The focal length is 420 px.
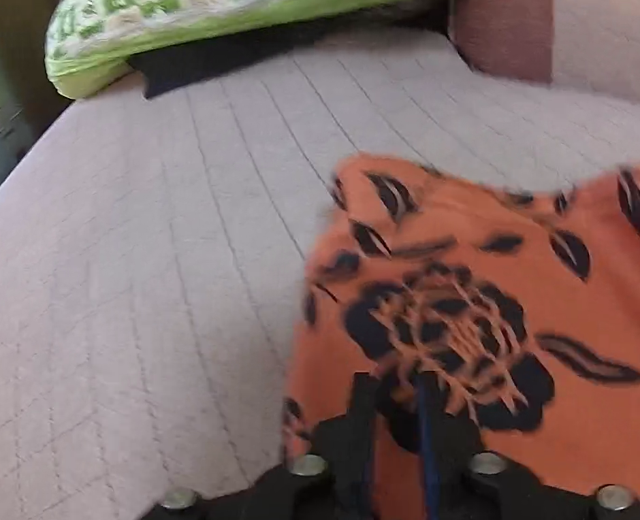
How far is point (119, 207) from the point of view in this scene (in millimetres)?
301

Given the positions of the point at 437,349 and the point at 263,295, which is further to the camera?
the point at 263,295

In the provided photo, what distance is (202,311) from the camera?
21.6 centimetres

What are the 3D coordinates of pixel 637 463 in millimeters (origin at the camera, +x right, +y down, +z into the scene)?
(108, 72, 102)

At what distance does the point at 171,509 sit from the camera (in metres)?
0.067

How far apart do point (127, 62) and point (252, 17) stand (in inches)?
7.82

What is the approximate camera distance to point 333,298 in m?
0.166

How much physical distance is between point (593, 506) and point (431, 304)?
10.4 centimetres

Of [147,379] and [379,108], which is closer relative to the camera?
[147,379]

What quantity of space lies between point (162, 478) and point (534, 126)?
1.083 feet

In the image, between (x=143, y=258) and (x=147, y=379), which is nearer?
(x=147, y=379)

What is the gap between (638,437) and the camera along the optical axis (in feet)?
0.353

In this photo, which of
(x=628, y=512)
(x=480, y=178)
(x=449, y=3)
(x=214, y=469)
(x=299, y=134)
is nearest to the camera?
(x=628, y=512)

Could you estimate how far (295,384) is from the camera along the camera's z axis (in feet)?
0.488

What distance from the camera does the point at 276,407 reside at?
0.565 ft

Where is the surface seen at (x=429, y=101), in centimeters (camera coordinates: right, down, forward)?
(8.5, -12.9, 31.4)

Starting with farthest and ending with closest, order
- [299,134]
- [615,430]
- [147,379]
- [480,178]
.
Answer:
1. [299,134]
2. [480,178]
3. [147,379]
4. [615,430]

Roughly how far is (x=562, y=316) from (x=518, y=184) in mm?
119

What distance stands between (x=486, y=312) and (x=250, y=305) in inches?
4.63

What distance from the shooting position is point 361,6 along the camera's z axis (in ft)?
1.062

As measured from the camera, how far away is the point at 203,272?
235 mm

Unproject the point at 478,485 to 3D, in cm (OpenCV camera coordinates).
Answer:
(2.9, 4.4, 6.8)

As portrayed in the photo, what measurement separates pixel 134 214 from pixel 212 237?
8.3 cm
